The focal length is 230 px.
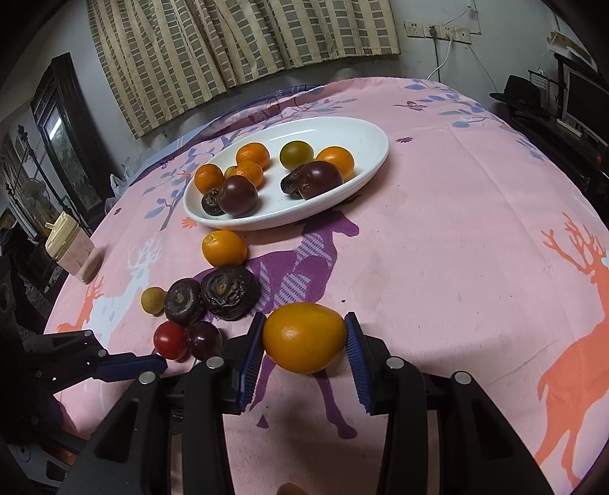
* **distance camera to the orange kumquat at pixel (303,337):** 9.7 centimetres
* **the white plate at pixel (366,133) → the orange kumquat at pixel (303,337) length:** 27.5 centimetres
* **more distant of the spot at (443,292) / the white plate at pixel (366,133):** The white plate at pixel (366,133)
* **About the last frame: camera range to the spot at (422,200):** 18.9 centimetres
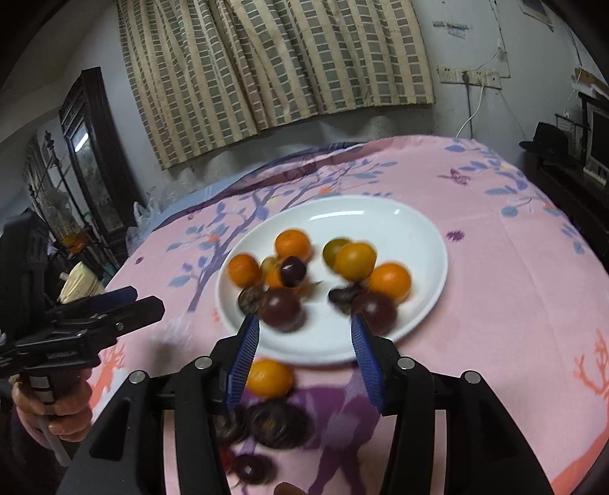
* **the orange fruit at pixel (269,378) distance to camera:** 15.9 centimetres
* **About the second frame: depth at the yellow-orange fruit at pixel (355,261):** 20.8 centimetres
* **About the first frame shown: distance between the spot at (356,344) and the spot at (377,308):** 5.5 centimetres
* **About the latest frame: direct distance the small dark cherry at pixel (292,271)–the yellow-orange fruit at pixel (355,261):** 5.8 centimetres
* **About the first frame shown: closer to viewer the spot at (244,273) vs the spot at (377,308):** The spot at (377,308)
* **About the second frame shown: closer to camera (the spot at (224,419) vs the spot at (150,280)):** The spot at (224,419)
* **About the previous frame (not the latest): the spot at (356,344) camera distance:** 9.4 centimetres
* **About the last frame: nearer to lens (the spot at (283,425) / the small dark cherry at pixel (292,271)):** The spot at (283,425)
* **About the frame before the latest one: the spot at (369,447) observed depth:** 9.0 centimetres
